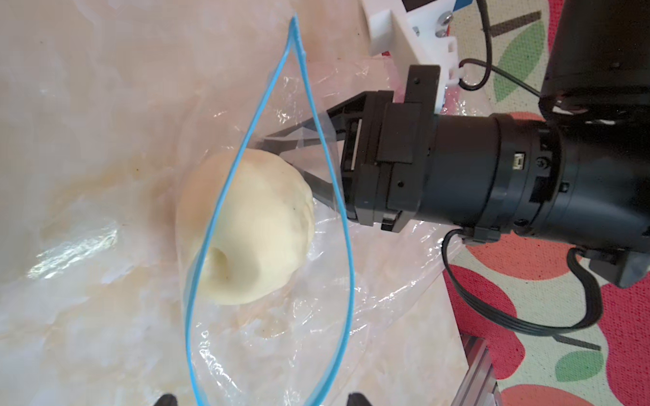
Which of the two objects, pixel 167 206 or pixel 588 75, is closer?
pixel 588 75

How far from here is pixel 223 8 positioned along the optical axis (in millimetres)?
222

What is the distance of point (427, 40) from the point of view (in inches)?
8.15

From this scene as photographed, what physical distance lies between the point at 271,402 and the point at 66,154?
190 millimetres

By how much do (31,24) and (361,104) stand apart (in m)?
0.170

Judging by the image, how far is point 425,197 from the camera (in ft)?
0.539

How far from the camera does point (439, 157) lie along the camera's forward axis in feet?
0.533

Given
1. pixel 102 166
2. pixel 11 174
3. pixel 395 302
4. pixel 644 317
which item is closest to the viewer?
pixel 11 174

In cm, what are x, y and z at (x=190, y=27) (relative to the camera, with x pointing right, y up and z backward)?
(-8.7, 10.5, -20.0)

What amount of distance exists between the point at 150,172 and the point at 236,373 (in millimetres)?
129

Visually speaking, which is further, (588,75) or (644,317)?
(644,317)

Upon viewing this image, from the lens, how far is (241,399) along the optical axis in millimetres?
194

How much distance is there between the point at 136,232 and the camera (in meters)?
0.160

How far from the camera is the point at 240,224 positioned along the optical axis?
0.466ft

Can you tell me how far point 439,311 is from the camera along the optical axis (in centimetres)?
41.2

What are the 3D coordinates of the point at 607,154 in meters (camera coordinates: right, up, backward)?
(0.113, 0.017, -0.159)

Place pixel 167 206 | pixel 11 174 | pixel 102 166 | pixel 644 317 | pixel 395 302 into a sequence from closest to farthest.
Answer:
1. pixel 11 174
2. pixel 102 166
3. pixel 167 206
4. pixel 395 302
5. pixel 644 317

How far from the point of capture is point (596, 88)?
5.95 inches

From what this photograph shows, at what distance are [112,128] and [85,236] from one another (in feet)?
0.182

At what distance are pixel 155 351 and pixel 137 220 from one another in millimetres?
68

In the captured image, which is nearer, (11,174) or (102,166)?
(11,174)

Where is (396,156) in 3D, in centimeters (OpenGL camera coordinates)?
(3.0, 1.9, -15.6)

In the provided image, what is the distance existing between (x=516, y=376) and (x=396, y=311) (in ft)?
0.902
